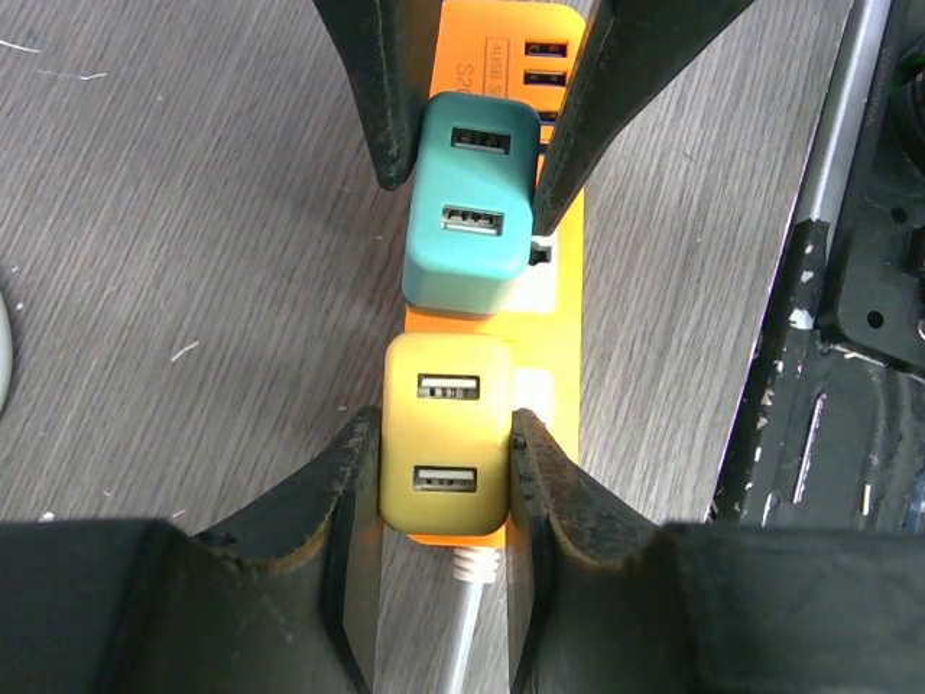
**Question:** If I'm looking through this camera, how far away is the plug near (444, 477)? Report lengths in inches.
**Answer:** 4.8 in

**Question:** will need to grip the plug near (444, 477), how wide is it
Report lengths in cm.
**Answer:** 2.5 cm

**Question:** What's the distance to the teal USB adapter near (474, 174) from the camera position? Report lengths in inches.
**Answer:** 5.0 in

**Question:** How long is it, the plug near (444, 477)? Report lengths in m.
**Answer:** 0.039 m

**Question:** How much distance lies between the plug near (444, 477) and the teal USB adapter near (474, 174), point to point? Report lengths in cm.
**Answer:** 6.1 cm

